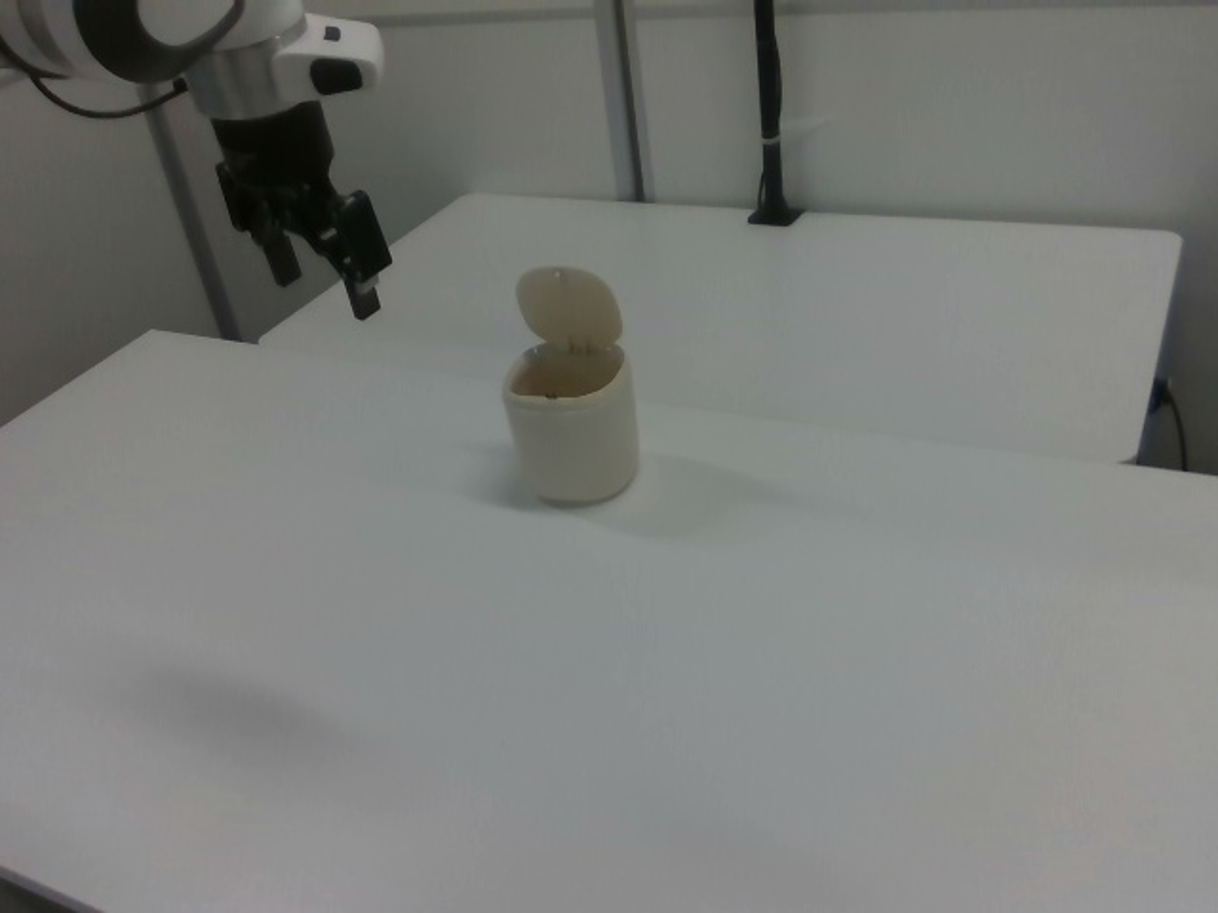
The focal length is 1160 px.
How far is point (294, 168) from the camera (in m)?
0.793
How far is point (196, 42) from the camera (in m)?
0.667
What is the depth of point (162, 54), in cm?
65.3
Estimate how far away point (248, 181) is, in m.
0.798
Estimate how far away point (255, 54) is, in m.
0.732
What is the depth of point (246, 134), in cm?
77.0
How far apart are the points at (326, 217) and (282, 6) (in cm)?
15.2
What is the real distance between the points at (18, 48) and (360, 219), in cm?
23.2
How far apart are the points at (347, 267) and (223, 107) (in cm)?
13.9
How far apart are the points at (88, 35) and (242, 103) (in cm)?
12.9
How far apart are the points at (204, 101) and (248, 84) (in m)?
0.037
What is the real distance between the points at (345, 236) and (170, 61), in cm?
17.7
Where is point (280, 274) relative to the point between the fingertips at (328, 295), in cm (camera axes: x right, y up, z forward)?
-4.0, 1.8, 1.1
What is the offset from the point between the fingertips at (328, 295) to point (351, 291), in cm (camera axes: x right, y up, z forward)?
2.9, -0.4, -4.9
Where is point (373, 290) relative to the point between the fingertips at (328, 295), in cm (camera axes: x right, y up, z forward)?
4.4, -0.2, -4.1
